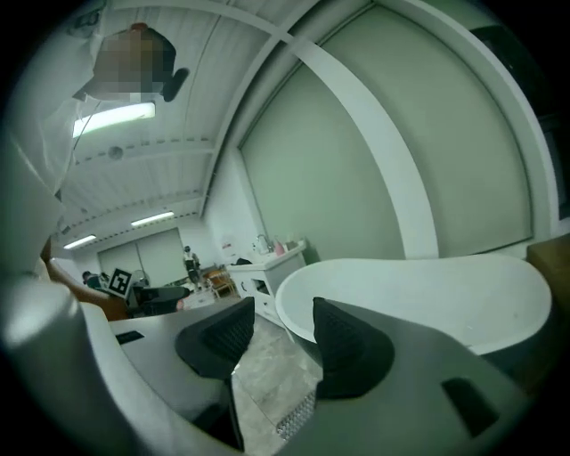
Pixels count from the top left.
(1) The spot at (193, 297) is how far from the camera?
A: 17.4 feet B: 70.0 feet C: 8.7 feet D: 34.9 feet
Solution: C
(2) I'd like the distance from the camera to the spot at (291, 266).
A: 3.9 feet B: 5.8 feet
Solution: A
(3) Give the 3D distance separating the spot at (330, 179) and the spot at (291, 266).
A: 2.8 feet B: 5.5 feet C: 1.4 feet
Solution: A
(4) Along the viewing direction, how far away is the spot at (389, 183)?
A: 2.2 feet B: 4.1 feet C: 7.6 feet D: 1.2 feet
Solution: A
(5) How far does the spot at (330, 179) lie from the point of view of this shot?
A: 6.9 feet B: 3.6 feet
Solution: B
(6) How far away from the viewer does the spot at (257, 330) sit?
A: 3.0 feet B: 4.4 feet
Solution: B
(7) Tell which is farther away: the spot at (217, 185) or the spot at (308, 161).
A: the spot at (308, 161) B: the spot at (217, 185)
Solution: B
